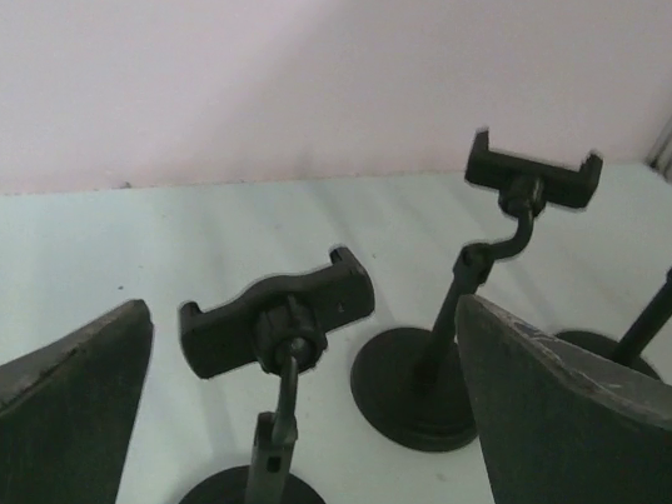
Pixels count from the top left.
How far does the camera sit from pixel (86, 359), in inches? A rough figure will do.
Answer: 4 in
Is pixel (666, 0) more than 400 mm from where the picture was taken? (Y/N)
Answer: Y
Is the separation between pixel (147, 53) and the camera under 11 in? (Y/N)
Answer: N
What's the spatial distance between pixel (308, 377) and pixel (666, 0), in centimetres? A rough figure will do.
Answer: 65 cm
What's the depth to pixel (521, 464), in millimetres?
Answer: 108 mm
